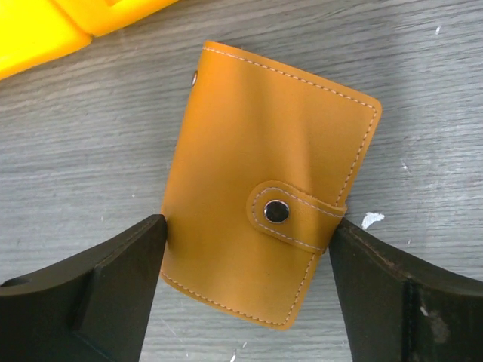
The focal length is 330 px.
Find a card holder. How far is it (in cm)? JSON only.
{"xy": [278, 126], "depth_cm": 11.8}
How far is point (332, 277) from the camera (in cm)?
15.7
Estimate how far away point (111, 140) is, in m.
0.163
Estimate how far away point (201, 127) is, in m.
0.123
